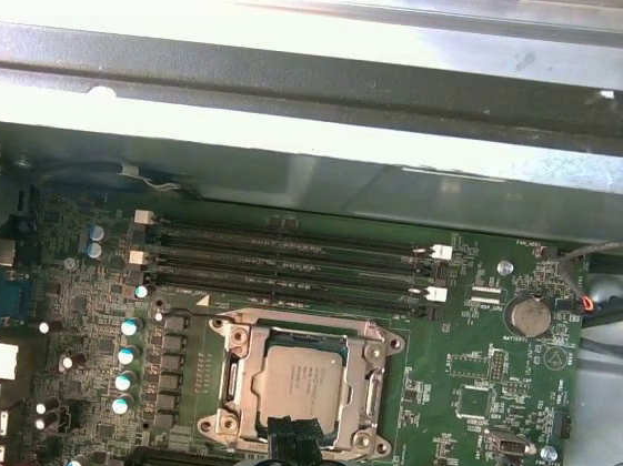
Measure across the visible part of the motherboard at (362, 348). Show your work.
Actual size ≈ 29.1 cm
Edges: (39, 360), (577, 341)
Apparent size = sqrt((577 - 39)^2 + (360 - 341)^2) = 538 px
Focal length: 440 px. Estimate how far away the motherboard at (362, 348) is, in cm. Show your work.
Depth = focal length * actual size / apparent size = 440 * 29.1 / 538 = 23.8 cm
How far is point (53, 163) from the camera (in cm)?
19.0
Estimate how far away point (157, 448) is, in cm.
23.8
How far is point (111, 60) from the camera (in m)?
0.084
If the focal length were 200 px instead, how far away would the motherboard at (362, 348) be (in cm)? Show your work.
Depth = focal length * actual size / apparent size = 200 * 29.1 / 538 = 10.8 cm
